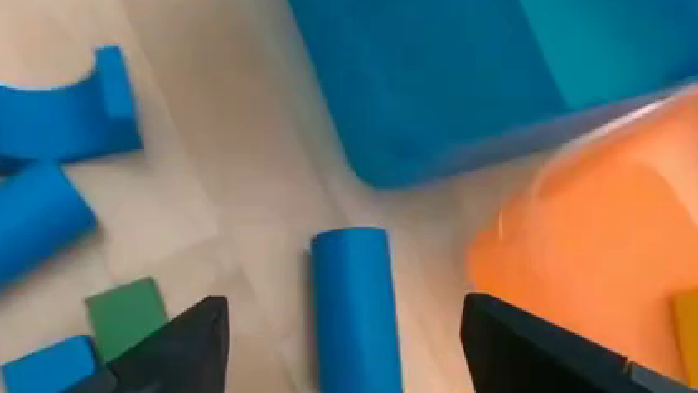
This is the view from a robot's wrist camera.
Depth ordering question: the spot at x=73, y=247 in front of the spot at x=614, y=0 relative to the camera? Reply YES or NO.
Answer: YES.
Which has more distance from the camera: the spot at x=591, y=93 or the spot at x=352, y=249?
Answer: The spot at x=591, y=93 is further.
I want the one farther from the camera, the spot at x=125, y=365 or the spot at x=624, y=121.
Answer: The spot at x=624, y=121 is deeper.
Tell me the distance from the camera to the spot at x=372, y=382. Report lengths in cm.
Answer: 17.5 centimeters.
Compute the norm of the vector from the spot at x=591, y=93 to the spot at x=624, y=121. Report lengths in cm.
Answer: Roughly 6.7 centimeters in a straight line.
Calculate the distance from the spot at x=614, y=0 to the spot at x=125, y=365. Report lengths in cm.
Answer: Roughly 23.3 centimeters.
